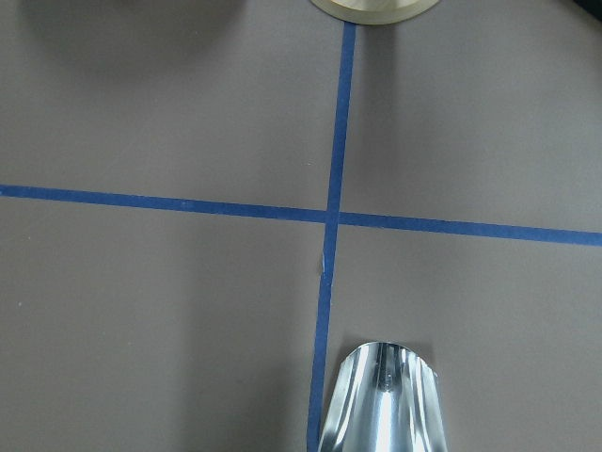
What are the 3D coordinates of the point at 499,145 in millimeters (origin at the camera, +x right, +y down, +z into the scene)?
(155, -62, 341)

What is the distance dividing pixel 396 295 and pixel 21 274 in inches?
12.49

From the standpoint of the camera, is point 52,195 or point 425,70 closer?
point 425,70

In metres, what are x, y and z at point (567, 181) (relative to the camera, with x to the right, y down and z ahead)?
(0.205, -0.033, 0.336)

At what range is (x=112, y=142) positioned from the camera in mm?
369

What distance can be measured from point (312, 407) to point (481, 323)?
148 mm

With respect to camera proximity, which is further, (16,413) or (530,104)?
(16,413)

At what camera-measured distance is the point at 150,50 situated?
1.209 feet

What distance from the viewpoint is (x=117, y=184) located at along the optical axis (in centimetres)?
36.7

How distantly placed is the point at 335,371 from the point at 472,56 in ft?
0.90

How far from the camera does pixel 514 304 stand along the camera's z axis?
33.6 cm

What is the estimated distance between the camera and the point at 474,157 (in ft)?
1.12

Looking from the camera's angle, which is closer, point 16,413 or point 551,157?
point 551,157

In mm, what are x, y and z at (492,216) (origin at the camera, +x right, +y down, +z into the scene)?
(149, -7, 340)

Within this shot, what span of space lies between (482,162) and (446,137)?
0.112 feet

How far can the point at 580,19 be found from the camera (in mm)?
338

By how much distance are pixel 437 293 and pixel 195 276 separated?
0.643 ft

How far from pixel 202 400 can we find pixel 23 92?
30.6 centimetres

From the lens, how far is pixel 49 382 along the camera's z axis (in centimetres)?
36.7

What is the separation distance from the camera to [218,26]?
36.4cm

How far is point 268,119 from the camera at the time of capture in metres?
0.36
